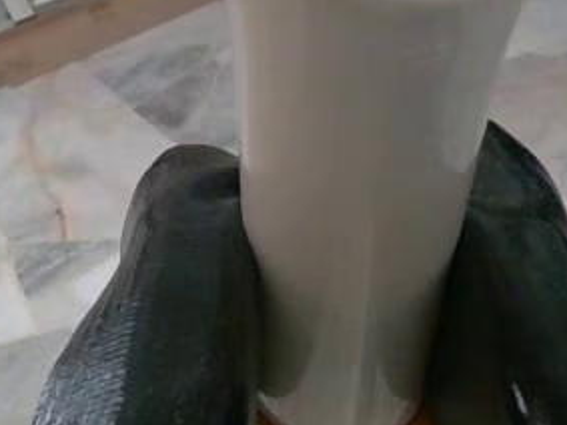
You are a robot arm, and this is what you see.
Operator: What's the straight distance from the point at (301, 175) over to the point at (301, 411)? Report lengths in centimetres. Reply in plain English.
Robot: About 3 cm, straight-line.
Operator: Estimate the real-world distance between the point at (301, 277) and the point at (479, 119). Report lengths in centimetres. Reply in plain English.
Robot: About 2 cm, straight-line.
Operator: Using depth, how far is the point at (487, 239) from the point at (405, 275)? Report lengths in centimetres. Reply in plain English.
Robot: About 1 cm, straight-line.
